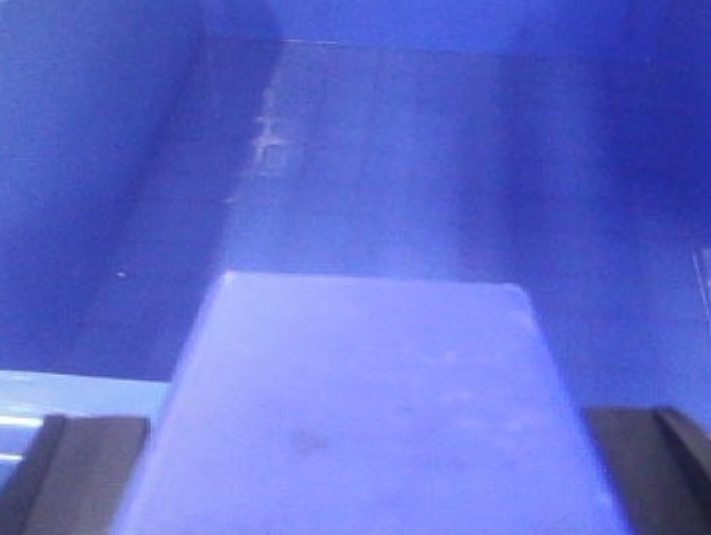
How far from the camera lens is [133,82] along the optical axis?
0.539 m

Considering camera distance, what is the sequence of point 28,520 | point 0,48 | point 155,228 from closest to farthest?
point 28,520
point 0,48
point 155,228

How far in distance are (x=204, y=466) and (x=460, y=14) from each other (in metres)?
0.608

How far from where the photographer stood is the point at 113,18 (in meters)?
0.503

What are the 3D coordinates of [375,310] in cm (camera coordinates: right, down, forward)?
(0.2, 0.4, 10.1)

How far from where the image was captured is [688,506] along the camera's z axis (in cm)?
9.2

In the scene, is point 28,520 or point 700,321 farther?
point 700,321

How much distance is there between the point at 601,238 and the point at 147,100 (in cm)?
26.8

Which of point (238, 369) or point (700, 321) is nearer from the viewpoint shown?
point (238, 369)

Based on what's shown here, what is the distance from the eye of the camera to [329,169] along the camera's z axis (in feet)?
1.883

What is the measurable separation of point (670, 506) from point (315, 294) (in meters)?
0.040

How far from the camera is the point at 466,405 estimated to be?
87 millimetres

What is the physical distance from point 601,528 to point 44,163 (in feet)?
1.298

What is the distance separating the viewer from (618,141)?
596 millimetres

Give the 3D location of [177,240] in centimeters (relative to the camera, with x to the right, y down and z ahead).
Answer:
(-9.6, -1.4, 52.5)

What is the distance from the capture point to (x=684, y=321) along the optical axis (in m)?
0.484

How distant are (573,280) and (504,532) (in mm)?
447

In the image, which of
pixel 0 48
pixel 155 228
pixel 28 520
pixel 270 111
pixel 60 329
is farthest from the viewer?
pixel 270 111

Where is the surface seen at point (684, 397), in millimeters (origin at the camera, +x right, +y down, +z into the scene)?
(149, 59, 449)

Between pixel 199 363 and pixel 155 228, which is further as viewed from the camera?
pixel 155 228

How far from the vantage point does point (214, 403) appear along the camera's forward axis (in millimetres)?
87

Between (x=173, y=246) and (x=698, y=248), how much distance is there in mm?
279

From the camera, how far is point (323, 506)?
2.92 inches
